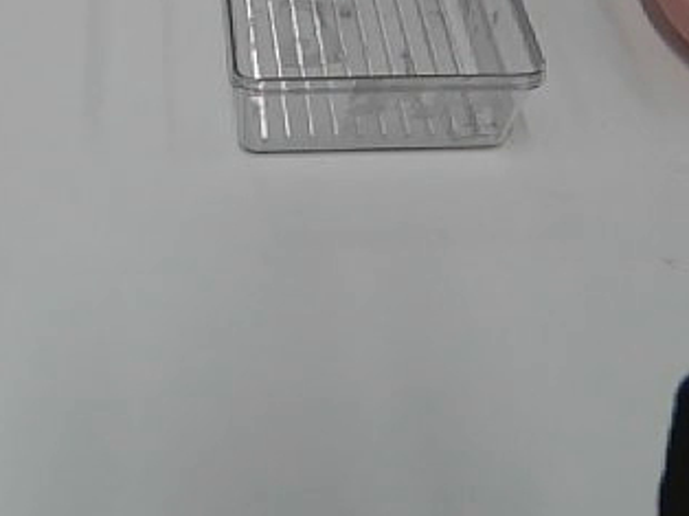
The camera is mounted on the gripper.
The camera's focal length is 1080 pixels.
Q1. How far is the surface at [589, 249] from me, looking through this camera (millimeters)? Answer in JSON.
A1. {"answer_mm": 466}

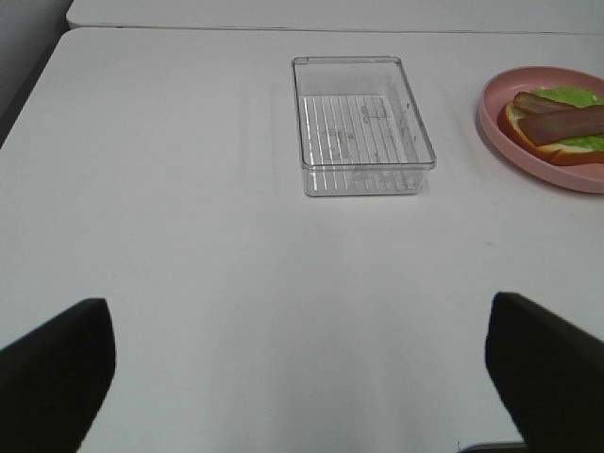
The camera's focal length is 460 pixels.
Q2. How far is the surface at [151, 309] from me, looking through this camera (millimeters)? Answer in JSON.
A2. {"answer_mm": 392}

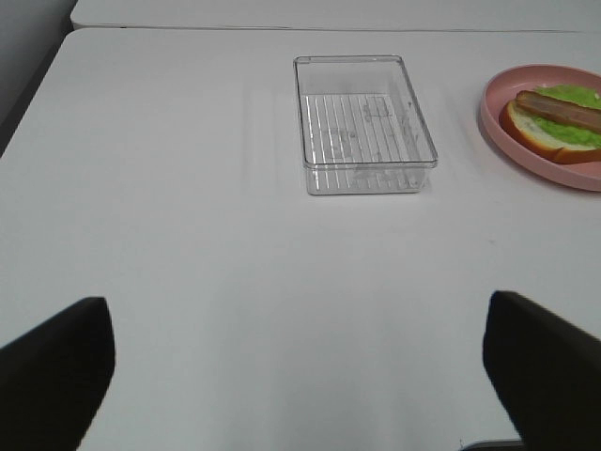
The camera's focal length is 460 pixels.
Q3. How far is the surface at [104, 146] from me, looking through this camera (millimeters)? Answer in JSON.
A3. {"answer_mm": 518}

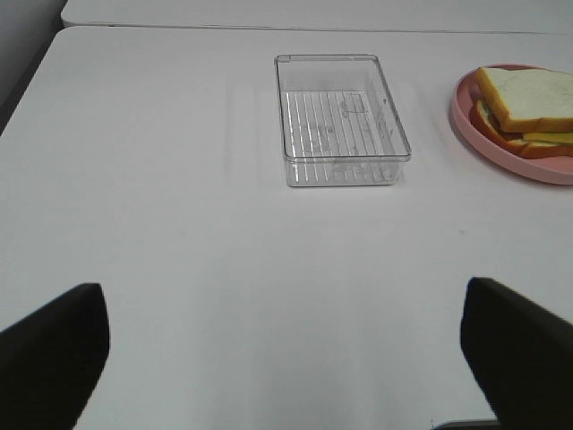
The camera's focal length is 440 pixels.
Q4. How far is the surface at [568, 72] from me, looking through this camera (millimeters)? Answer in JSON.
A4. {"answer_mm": 645}

